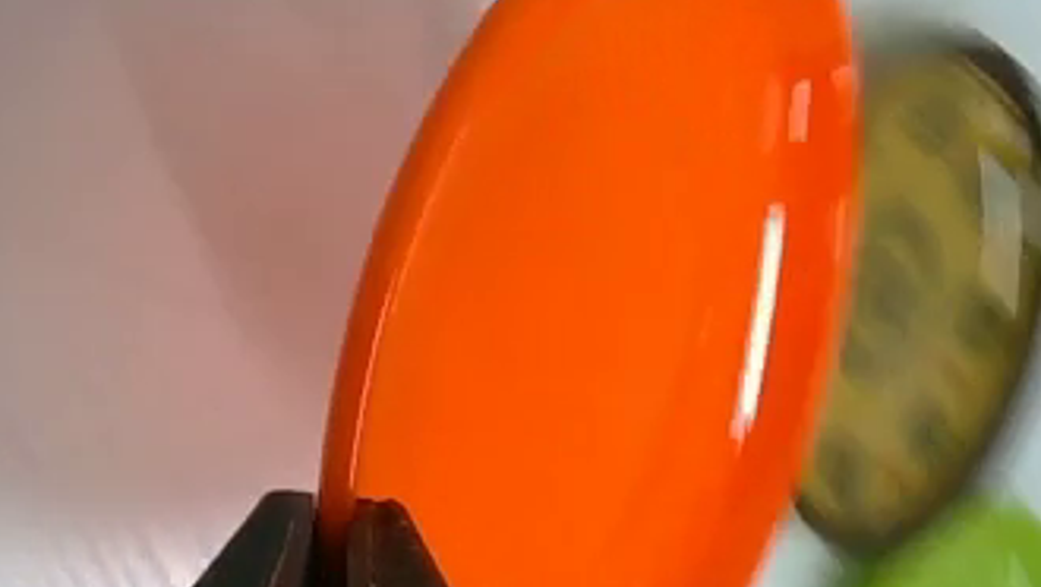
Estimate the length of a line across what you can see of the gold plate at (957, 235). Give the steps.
Actual span ≈ 15.5 cm
Opposite edges: (898, 542), (980, 44)
Span in the image = √((980 − 898)² + (542 − 44)²) = 505 px
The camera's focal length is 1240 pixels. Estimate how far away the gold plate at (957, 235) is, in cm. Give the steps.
Distance from the camera = focal length × actual span / span in the image = 1240 × 15.5 / 505 = 38.1 cm
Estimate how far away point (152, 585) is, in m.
0.25
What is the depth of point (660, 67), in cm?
18.4
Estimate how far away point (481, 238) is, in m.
0.16
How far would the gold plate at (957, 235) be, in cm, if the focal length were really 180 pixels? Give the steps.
Distance from the camera = focal length × actual span / span in the image = 180 × 15.5 / 505 = 5.5 cm
